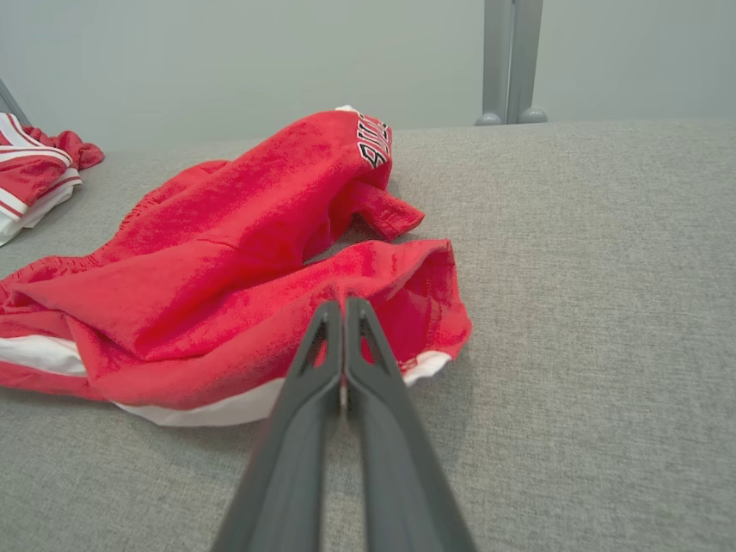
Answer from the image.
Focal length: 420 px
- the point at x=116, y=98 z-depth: 73.6 cm
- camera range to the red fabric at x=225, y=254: 19.1 cm
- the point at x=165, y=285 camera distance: 18.3 cm
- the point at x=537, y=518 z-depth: 14.2 cm
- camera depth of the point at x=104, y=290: 18.7 cm
